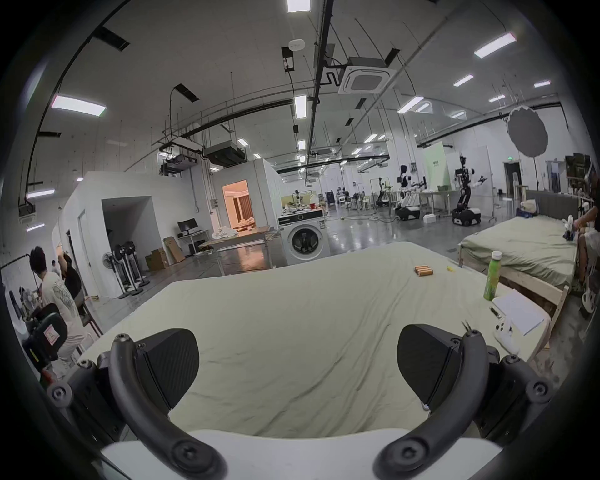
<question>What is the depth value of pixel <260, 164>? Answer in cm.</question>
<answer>About 682.1 centimetres from the camera.</answer>
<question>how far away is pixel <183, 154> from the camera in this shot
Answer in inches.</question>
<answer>Close to 195.1 inches.</answer>
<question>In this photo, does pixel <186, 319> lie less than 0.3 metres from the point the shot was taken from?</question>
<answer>No</answer>
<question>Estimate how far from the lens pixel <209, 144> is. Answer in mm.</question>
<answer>6299 millimetres.</answer>
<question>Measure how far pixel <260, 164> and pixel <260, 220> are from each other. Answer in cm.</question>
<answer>Roughly 235.1 centimetres.</answer>
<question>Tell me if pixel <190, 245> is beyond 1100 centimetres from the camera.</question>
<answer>No</answer>
